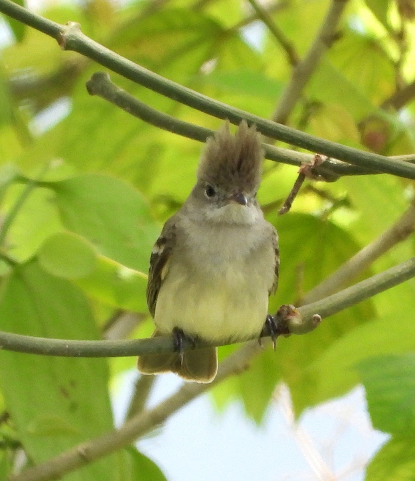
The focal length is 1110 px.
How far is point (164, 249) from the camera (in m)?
0.56
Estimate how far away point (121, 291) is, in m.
0.52
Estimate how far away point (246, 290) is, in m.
0.53
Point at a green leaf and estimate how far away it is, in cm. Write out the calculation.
Pixel: (304, 349)
Endpoints: (259, 420), (327, 221)
Size in the image = sqrt((327 - 259)^2 + (420 - 221)^2) = 210 px
True size: about 10.5 cm
Depth = focal length * true size / size in the image = 1110 * 10.5 / 210 = 55.5 cm
